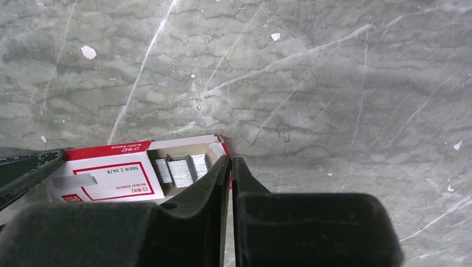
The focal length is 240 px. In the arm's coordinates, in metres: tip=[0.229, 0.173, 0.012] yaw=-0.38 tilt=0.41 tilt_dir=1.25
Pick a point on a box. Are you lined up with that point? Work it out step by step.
Box: pixel (107, 172)
Going straight down, the gripper lands at: (231, 156)
Offset right in the picture ≈ -0.075 m
Offset up in the picture ≈ -0.003 m
Picture right, in the arm's axes = (cos(yaw), sin(yaw)) = (cos(-0.38), sin(-0.38)) = (0.929, -0.371)
Picture up, in the arm's axes = (-sin(yaw), cos(yaw)) = (0.371, 0.929)
Move = offset right · picture right + offset up · picture up = -0.075 · (0.929, -0.371) + (-0.003) · (0.371, 0.929) = (-0.071, 0.025) m
New position = tip + move = (0.229, 0.173) + (-0.071, 0.025) = (0.158, 0.198) m
Distance to move = √((-0.071)² + 0.025²) = 0.075 m
Lined up (within 0.02 m)? 0.075 ≥ 0.02, so no
